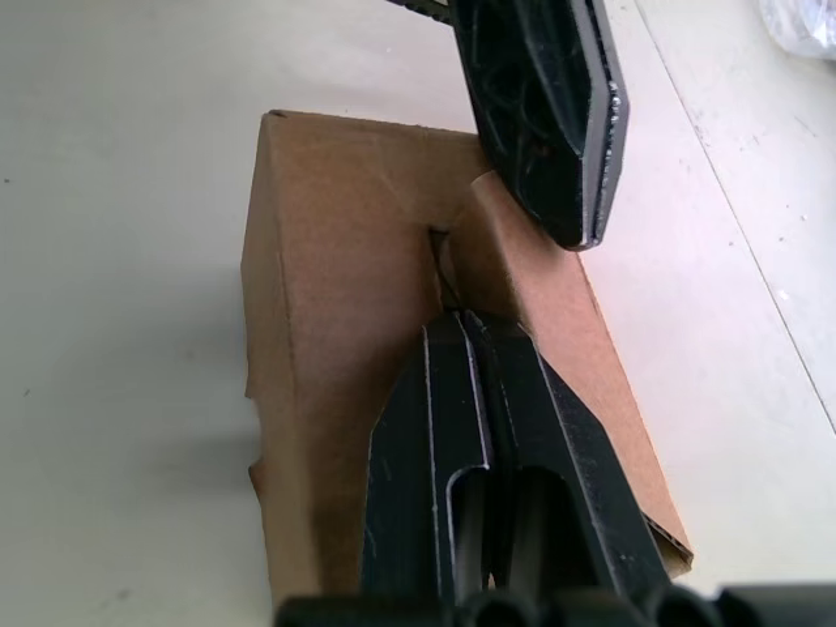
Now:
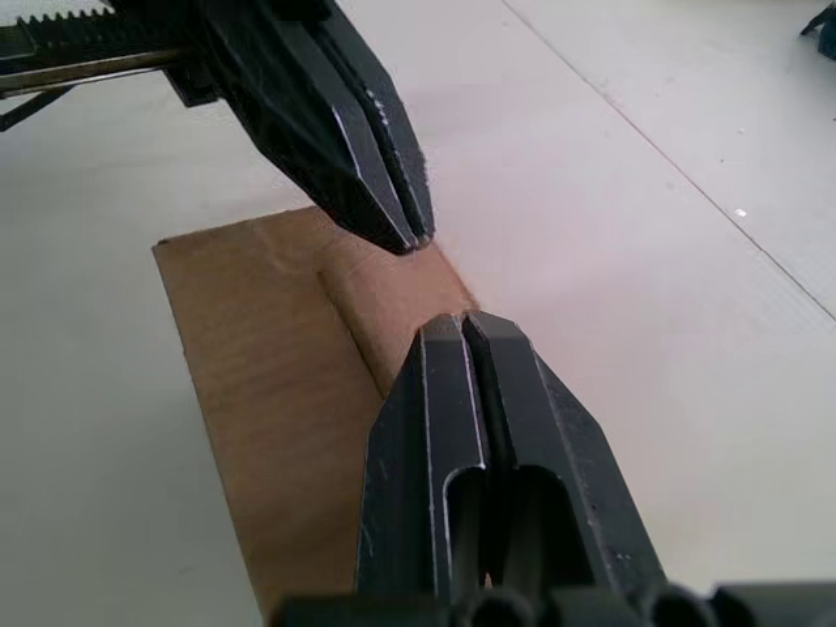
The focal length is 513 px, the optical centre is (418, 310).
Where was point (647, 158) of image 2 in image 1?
[717, 207]
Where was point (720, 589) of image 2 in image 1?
on the gripper
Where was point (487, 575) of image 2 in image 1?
on the gripper
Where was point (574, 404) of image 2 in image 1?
on the gripper
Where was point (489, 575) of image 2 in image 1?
on the gripper
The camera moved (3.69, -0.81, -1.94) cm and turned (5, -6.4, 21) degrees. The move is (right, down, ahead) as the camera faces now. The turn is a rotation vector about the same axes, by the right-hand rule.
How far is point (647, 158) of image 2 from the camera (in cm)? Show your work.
In image 1: (717, 207)
Lens distortion: small
With the camera's turn undone = (717, 207) rotated by (-5, 6.4, -21) degrees = (737, 132)
Disparity in x = 737 - 647 = 90 px
Pixels from centre = 737 - 418 = 319 px
Depth = (focal length × move right - pixels from centre × move ahead) / disparity = (513 × 3.69 - 319 × (-1.94)) / 90 = (1892.97 - (-618.86)) / 90 = 2511.83 / 90 = 27.9 cm
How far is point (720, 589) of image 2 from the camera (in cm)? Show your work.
In image 1: it moves with the camera, so can't triangulate
Estimated depth ≈ 5.2 cm
